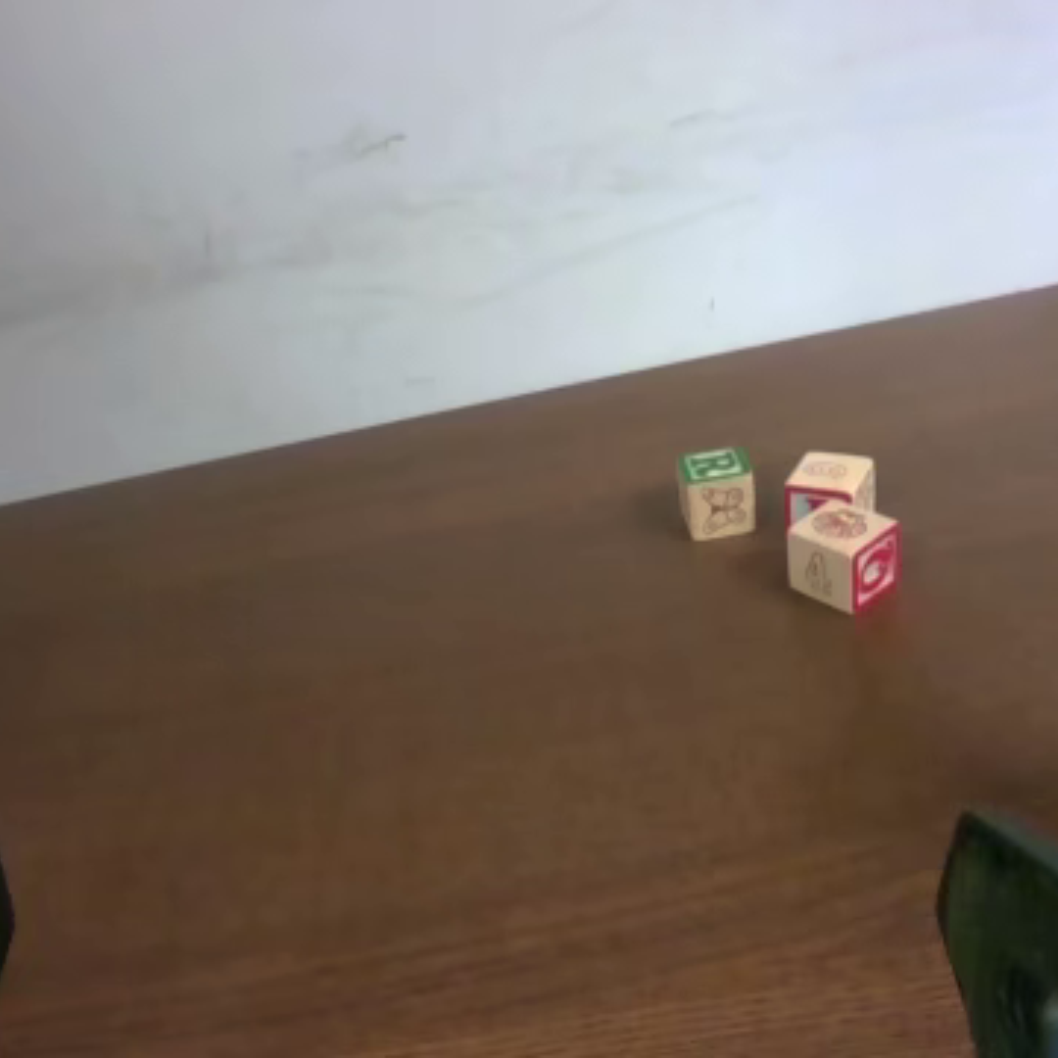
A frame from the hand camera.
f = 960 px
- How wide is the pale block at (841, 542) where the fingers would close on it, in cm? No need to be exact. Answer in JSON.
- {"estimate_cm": 4}
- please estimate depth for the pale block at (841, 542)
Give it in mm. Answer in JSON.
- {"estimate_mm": 364}
